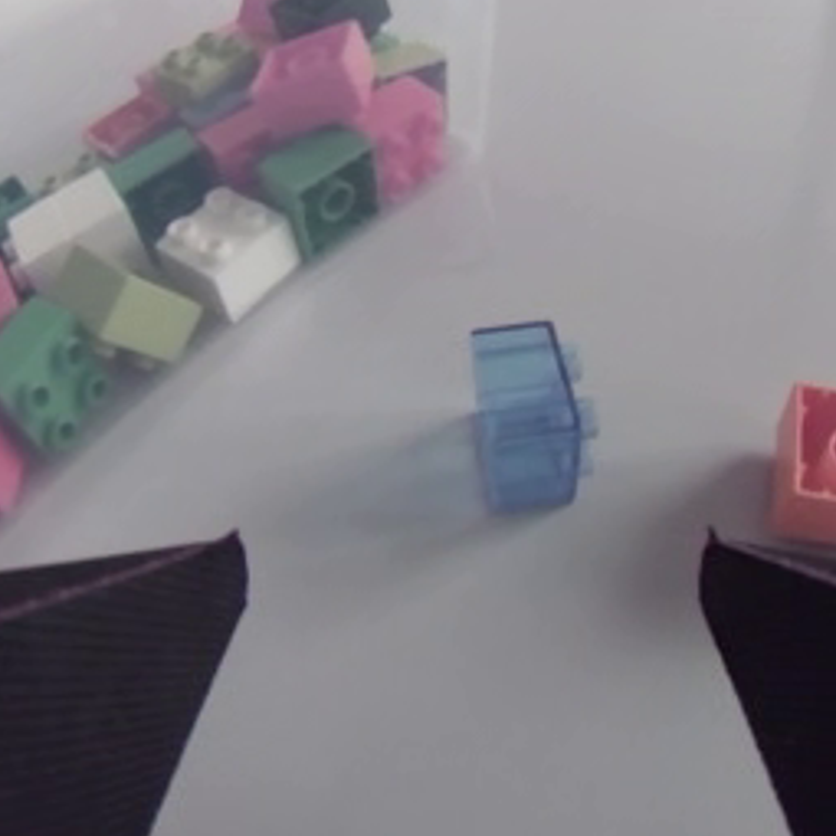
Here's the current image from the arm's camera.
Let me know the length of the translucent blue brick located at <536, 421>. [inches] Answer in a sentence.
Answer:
Based on the photo, the length of the translucent blue brick located at <536, 421> is estimated at 1.6 inches.
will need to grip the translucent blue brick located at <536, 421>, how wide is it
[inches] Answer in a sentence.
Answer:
The span of the translucent blue brick located at <536, 421> from edge to edge is 0.9 inches.
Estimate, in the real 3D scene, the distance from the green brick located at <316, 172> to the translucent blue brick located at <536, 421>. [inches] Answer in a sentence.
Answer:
As the crow flies, the green brick located at <316, 172> to the translucent blue brick located at <536, 421> is 4.1 inches.
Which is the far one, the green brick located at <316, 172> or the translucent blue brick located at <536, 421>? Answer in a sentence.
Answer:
Between the green brick located at <316, 172> and the translucent blue brick located at <536, 421>, the more distant from the lens is the green brick.
